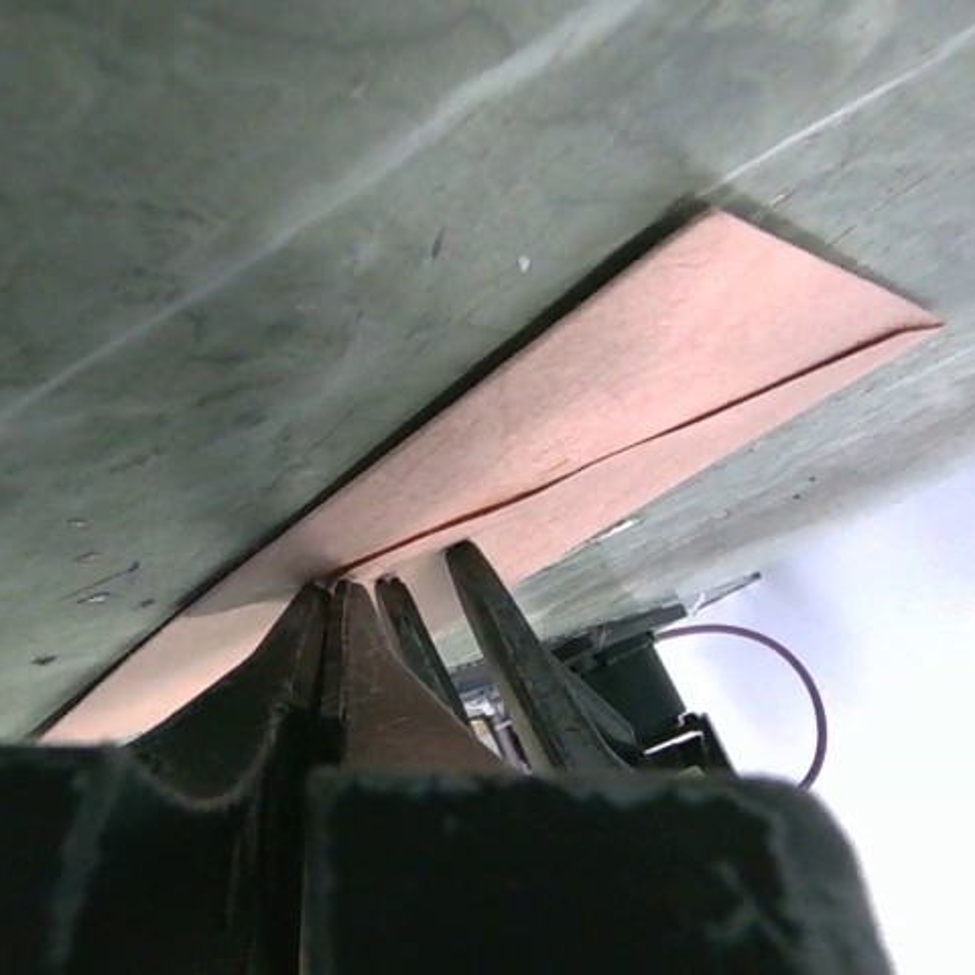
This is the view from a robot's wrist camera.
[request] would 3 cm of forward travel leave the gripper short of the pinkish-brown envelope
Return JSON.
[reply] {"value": false}
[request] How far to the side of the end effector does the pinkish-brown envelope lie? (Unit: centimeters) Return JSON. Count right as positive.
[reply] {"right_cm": 5.6}
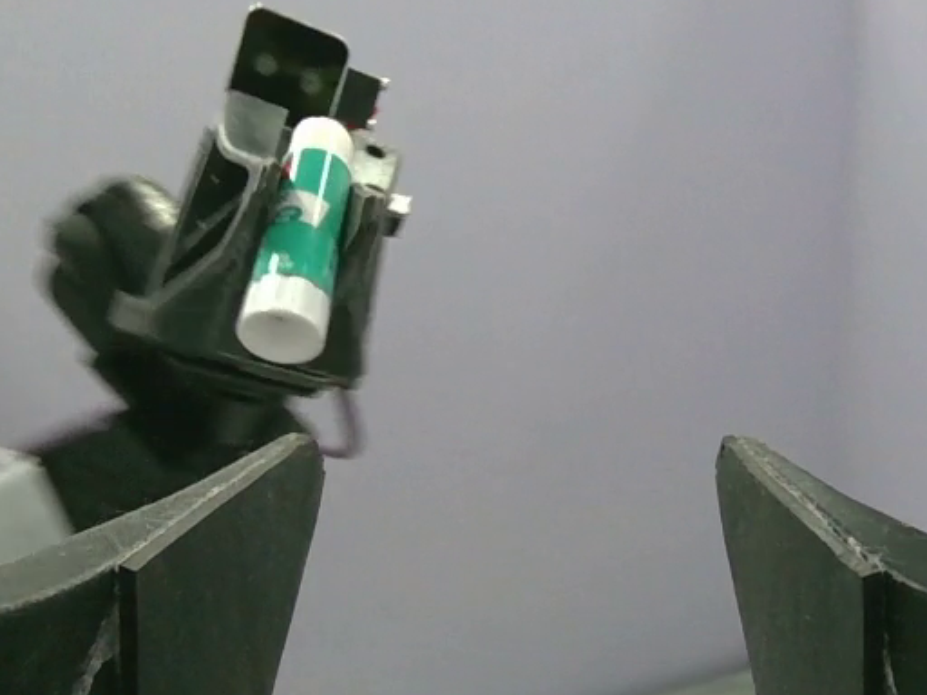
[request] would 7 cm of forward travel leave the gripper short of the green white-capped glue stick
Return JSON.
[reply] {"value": false}
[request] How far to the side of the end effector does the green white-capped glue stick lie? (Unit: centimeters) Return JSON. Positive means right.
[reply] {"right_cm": -5.5}
